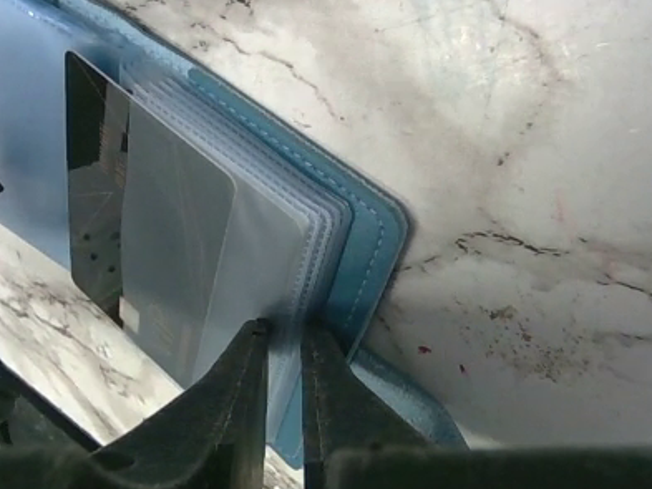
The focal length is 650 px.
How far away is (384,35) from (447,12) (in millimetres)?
13

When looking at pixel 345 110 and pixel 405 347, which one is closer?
pixel 345 110

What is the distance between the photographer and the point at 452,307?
0.12 meters

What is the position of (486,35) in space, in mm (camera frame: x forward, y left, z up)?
(95, -23, 30)

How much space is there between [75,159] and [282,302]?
70 millimetres

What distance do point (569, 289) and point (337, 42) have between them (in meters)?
0.06

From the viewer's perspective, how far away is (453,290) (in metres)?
0.12

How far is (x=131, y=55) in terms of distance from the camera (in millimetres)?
146

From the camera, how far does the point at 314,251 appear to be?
0.418 ft

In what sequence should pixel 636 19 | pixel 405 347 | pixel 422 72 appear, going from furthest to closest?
pixel 405 347 > pixel 422 72 > pixel 636 19

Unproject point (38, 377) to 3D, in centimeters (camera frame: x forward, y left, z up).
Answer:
(34.7, 15.5, -7.2)

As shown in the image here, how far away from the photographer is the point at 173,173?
0.14 metres

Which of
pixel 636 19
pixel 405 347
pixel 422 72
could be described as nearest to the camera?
pixel 636 19

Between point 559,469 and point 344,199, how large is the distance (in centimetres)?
9.5

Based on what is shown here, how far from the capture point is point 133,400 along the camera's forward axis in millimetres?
265

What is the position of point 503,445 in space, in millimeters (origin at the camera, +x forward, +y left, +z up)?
(133, -36, -41)

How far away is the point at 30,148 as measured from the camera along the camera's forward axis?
0.18 m

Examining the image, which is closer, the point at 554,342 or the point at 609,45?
the point at 609,45

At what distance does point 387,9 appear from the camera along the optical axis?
0.10 meters

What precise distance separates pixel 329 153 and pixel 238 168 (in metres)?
0.02

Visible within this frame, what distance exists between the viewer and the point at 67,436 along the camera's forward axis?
1.255 feet

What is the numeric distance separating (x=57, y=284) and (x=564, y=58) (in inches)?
8.87
